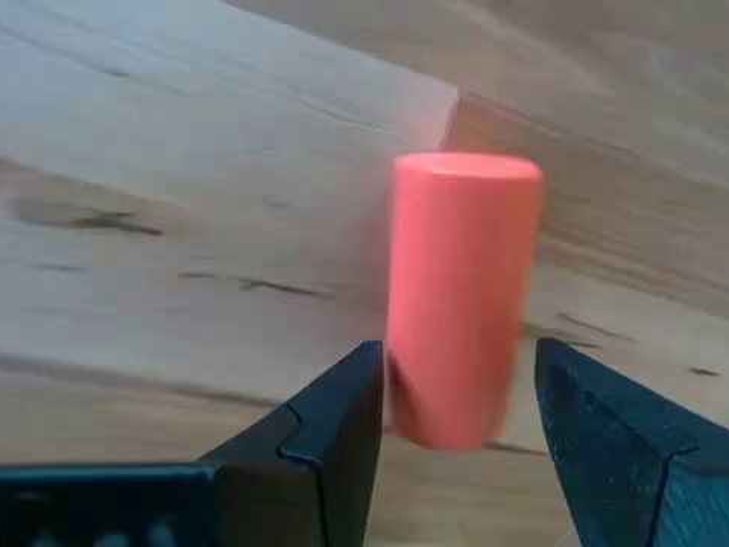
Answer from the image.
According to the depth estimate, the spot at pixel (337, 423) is 68 mm from the camera.
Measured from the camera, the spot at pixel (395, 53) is 106 mm away.
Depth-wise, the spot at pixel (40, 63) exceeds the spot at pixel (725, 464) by 55 mm.
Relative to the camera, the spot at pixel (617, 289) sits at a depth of 126 mm.
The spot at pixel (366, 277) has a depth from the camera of 124 mm.
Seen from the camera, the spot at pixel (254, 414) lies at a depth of 138 mm.
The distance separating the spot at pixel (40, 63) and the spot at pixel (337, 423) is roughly 97 mm.
